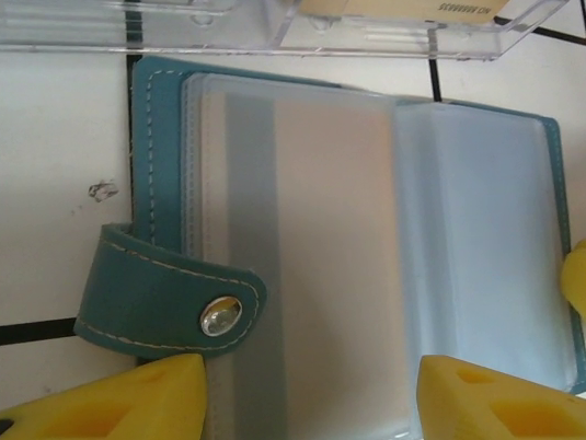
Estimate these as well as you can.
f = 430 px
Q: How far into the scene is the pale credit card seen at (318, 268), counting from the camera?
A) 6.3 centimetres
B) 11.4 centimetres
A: B
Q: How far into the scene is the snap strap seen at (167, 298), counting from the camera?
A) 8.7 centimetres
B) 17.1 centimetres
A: A
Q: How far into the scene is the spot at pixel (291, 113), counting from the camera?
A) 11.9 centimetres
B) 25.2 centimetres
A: A
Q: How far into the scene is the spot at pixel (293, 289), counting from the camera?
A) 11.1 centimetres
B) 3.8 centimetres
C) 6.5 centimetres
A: A
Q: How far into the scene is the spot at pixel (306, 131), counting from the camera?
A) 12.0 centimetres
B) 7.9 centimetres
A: A
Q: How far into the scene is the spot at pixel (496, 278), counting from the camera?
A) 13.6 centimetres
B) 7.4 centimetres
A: A
